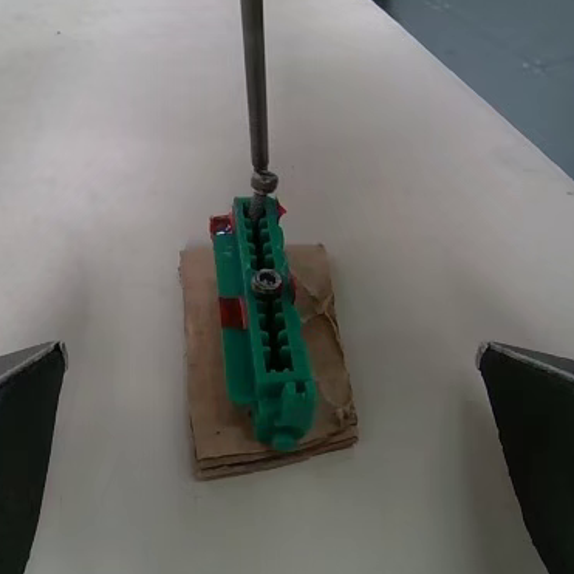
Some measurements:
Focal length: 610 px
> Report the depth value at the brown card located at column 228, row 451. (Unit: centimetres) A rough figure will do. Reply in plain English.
The brown card located at column 228, row 451 sits 10 centimetres from the camera.
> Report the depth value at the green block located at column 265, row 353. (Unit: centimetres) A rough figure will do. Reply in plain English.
The green block located at column 265, row 353 sits 9 centimetres from the camera.
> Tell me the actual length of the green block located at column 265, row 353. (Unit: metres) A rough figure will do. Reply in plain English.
Physically, the green block located at column 265, row 353 is about 0.05 metres in length.
